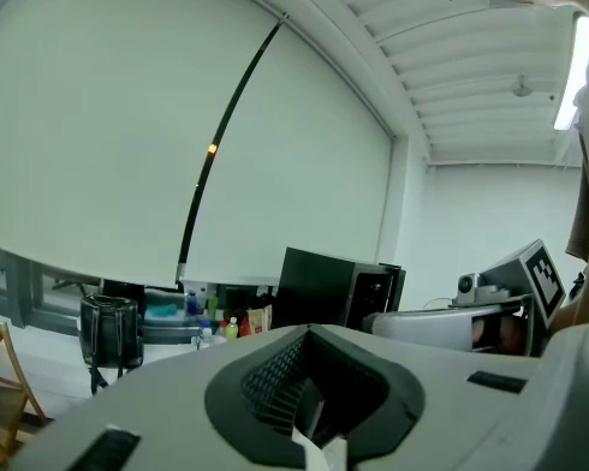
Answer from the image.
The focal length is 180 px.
What's the distance from my viewpoint to the spot at [261, 85]?
about 826 mm

What's the distance from my viewpoint to the spot at [162, 285]?
about 688 mm

What's the distance from my viewpoint to the spot at [212, 300]?
about 1174 mm

